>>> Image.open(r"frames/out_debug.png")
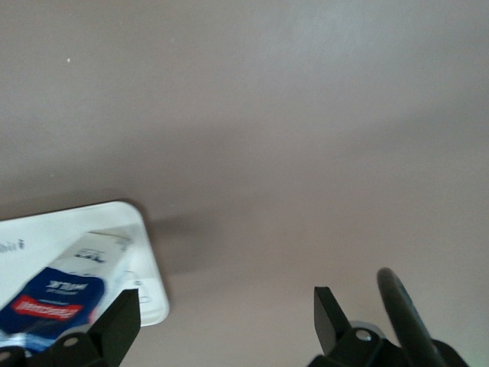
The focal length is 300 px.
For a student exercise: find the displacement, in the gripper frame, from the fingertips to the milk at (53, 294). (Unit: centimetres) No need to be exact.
left by 18 centimeters, down by 7 centimeters, forward by 13 centimeters
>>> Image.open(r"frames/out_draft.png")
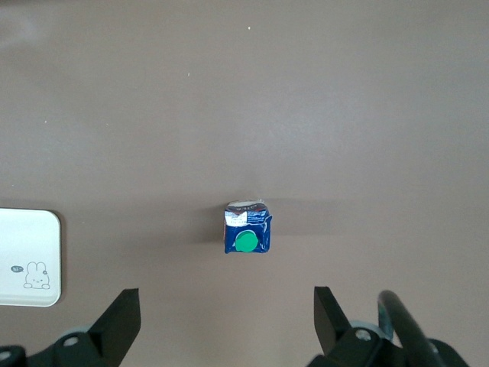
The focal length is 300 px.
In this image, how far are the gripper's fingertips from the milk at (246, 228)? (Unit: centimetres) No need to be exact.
~28 centimeters
